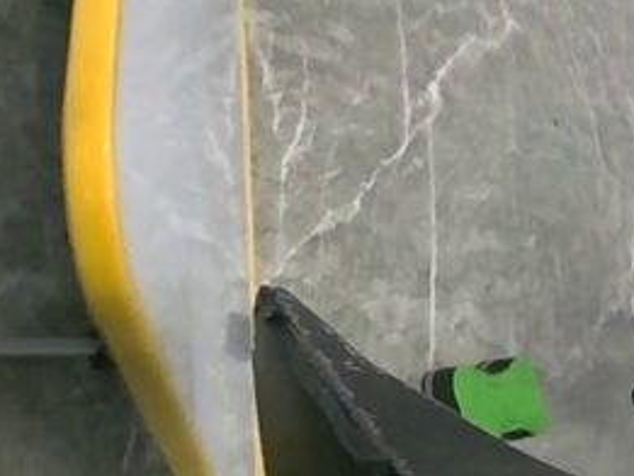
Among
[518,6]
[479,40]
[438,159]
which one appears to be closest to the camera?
[438,159]

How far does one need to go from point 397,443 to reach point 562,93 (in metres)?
0.611

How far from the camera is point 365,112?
471mm

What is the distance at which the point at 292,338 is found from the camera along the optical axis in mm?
122

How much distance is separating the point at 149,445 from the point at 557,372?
29.5cm

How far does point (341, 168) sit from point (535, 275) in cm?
16.6

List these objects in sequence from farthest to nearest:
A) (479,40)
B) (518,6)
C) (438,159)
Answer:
(518,6) > (479,40) > (438,159)

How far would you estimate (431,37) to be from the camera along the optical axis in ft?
1.801

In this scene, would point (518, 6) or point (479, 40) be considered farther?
point (518, 6)

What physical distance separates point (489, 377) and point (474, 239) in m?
0.092

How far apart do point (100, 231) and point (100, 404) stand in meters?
0.181

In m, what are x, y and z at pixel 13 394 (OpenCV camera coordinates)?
(-0.090, 0.047, 0.275)

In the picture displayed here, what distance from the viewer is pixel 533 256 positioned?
0.562 m

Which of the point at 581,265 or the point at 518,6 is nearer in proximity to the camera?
the point at 581,265

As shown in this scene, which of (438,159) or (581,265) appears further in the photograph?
(581,265)

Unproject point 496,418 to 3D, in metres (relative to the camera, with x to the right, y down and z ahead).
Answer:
(0.077, 0.080, 0.445)

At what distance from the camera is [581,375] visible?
0.566 m

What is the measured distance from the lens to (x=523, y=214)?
570mm

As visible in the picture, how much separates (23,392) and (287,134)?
0.183 metres

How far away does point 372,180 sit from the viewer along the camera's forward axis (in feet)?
1.508

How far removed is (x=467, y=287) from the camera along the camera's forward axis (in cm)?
49.8

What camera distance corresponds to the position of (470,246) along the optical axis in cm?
51.3

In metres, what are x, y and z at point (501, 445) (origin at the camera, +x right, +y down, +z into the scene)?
(0.016, 0.019, 0.090)
